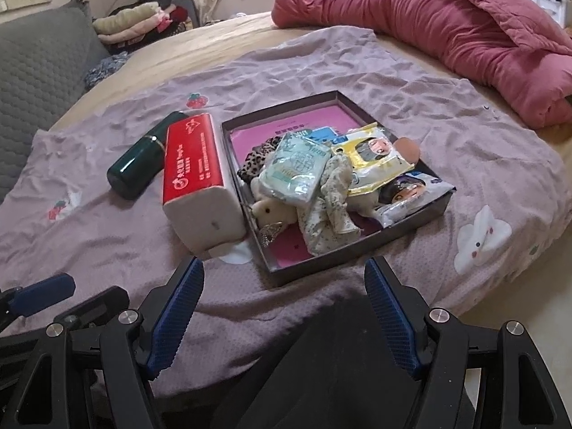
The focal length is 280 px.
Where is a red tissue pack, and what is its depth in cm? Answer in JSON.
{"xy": [197, 166], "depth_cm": 29.8}
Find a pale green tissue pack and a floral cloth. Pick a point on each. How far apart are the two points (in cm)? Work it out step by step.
Pale green tissue pack: pixel (291, 171), depth ≈ 27.1 cm
Floral cloth: pixel (327, 211), depth ≈ 25.6 cm
Offset in the image plane ≈ 5.1 cm
Depth offset = 27.1 - 25.6 = 1.5 cm
Total distance = √(offset in the image plane² + depth offset²) = √(5.1² + 1.5²) = 5.3 cm
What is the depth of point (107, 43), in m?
1.51
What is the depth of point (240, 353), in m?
0.24
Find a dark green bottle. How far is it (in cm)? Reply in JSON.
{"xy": [140, 162], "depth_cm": 41.2}
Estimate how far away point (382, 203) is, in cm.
28.6
